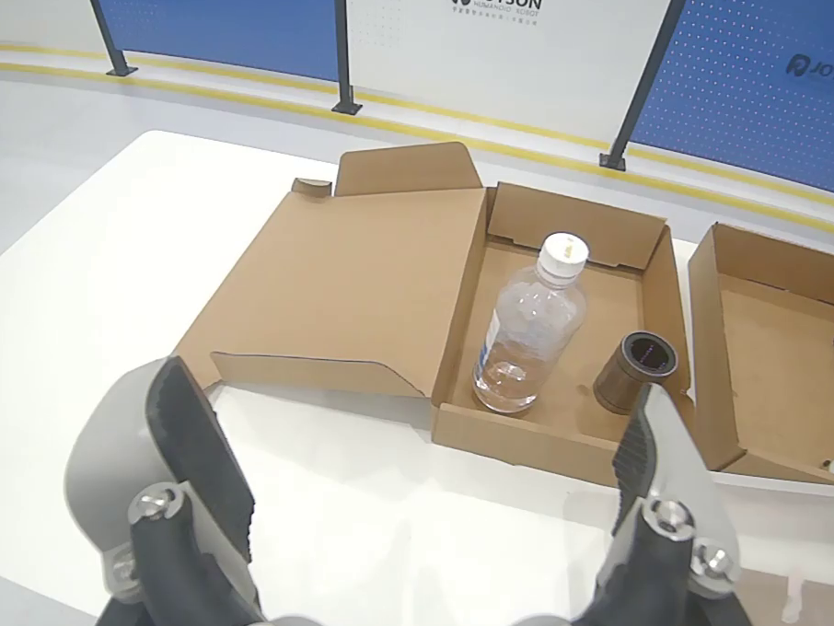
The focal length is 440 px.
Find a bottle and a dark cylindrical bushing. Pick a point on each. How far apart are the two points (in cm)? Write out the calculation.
Bottle: pixel (538, 312), depth ≈ 31.7 cm
Dark cylindrical bushing: pixel (644, 359), depth ≈ 40.0 cm
Gap in the image plane ≈ 12.5 cm
Depth gap = 40.0 - 31.7 = 8.3 cm
Total distance = sqrt(gap in the image plane^2 + depth gap^2) = sqrt(12.5^2 + 8.3^2) = 15.0 cm
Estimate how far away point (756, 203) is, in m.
2.057
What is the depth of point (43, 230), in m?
0.536
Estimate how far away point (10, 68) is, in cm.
255.8
